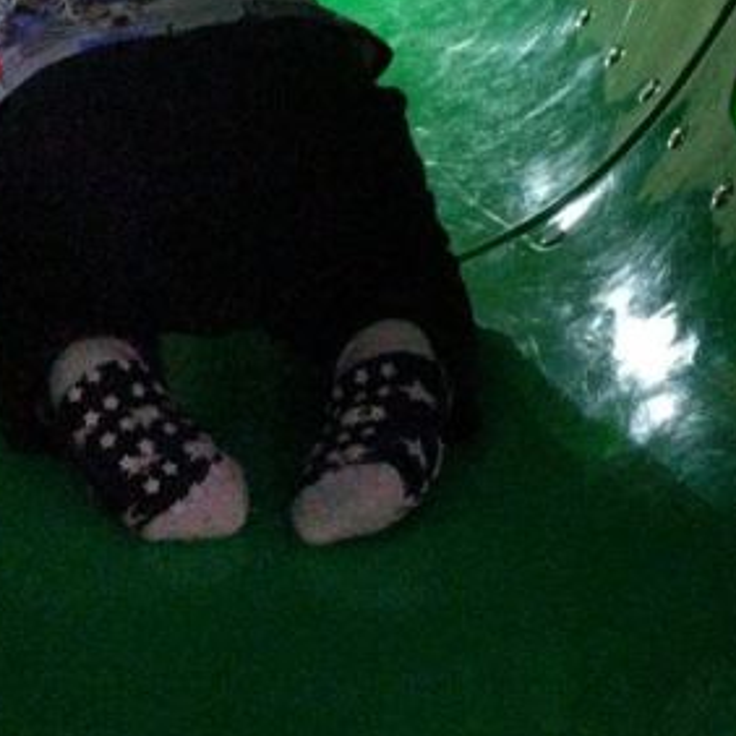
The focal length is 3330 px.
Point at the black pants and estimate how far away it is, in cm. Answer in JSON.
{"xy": [207, 207], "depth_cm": 150.0}
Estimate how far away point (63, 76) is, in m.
1.541
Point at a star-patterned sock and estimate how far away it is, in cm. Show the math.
Position in the image: (377, 439)
Edges: (332, 544), (416, 327)
Size in pixels = √((416 − 332)² + (544 − 327)²) = 233 px
Actual size ≈ 9.8 cm
Depth = focal length × actual size / size in pixels = 3330 × 9.8 / 233 = 140.1 cm
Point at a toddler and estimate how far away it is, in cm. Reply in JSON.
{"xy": [168, 100], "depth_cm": 152.4}
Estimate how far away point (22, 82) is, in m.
1.554
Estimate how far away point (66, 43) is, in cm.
155.6
